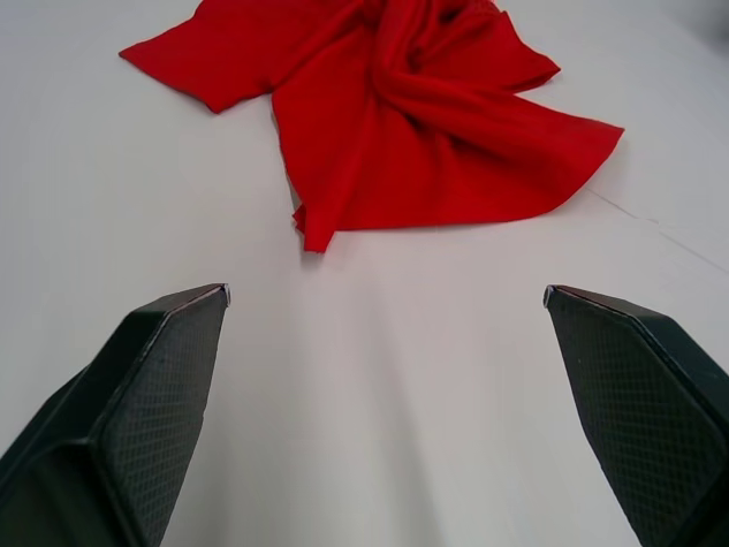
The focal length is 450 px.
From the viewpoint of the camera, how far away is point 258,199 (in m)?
0.269

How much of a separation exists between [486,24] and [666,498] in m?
0.374

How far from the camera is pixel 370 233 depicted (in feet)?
0.822

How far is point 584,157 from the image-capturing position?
0.836ft

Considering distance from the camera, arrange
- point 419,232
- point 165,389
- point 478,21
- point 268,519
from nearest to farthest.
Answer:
1. point 165,389
2. point 268,519
3. point 419,232
4. point 478,21

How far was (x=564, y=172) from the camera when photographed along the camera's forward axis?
255 millimetres

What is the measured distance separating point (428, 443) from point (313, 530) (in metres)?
0.053

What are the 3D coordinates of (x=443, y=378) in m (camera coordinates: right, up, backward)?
(0.035, -0.046, -0.197)

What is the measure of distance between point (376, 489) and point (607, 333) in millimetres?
122

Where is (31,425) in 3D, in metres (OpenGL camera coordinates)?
(-0.042, -0.019, -0.056)

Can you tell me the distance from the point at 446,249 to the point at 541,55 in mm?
209

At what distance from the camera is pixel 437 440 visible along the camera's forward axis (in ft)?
0.590

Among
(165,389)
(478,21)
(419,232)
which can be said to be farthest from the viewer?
(478,21)

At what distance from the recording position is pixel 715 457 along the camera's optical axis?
0.055m

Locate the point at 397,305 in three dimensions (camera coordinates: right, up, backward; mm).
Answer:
(16, -16, -221)

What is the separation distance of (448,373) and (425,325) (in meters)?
0.026

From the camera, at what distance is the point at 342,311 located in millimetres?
220

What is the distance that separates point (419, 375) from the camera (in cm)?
19.8

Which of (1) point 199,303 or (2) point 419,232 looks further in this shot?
(2) point 419,232

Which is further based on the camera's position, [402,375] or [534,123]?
[534,123]

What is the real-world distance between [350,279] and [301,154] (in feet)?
0.323

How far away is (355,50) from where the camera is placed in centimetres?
33.5
